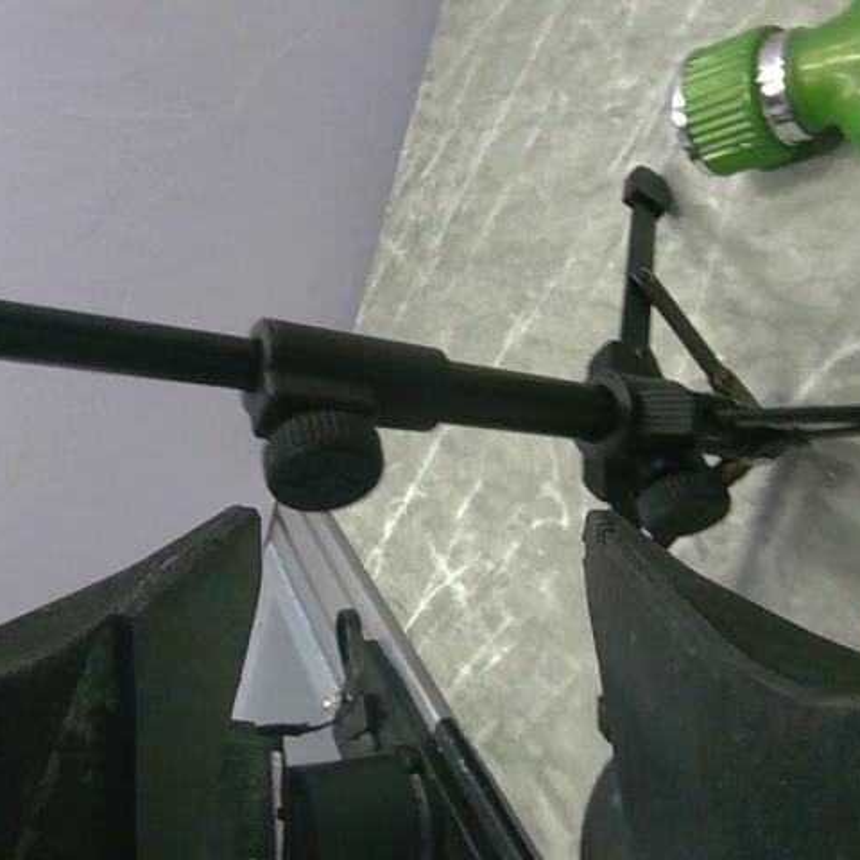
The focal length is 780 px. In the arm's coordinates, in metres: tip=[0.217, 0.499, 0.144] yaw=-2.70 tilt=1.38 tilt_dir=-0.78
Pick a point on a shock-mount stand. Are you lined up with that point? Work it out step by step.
Shock-mount stand: at (332, 384)
Spot straight below the gripper: (419, 524)
Gap right in the image ≈ 0.000 m
Gap up in the image ≈ 0.025 m
Image right, in the arm's axes = (cos(yaw), sin(yaw)) = (cos(-2.70), sin(-2.70)) = (-0.904, -0.427)
Image up, in the arm's axes = (-sin(yaw), cos(yaw)) = (0.427, -0.904)
Move = gap right · image right + gap up · image up = 0.000 · (-0.904, -0.427) + 0.025 · (0.427, -0.904) = (0.011, -0.023) m
Target = tip + move = (0.217, 0.499) + (0.011, -0.023) = (0.228, 0.476) m
Distance to move = √(0.011² + (-0.023)²) = 0.025 m
Lined up (within 0.02 m)? 0.025 ≥ 0.02, so no
